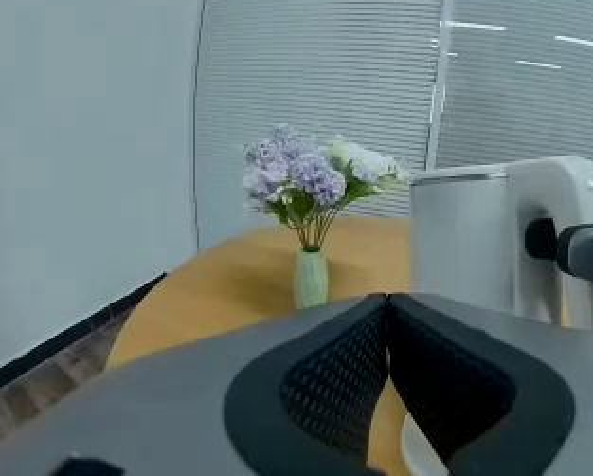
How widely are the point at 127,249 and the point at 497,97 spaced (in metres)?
1.67

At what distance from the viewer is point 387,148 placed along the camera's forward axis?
96.1cm

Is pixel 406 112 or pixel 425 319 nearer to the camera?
pixel 425 319

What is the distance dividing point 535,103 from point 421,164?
47.1cm

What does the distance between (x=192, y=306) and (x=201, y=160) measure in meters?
0.97

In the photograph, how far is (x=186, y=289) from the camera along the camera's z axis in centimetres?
60.3

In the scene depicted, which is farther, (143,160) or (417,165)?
(143,160)

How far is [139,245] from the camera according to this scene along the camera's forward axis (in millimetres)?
1382

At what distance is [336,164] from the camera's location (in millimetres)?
380

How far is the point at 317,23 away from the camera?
0.90 meters

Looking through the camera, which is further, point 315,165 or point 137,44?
point 137,44

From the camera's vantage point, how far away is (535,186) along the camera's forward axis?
142mm

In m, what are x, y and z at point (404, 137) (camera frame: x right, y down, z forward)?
(0.376, -0.349, 0.917)

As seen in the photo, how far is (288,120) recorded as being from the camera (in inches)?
42.88

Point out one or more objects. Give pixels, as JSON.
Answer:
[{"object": "kettle", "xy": [485, 232]}]

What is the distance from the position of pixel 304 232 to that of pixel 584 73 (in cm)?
107.5

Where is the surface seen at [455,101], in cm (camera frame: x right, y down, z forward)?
(53.2, -45.2, 78.8)

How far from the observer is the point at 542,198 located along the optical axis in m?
0.14
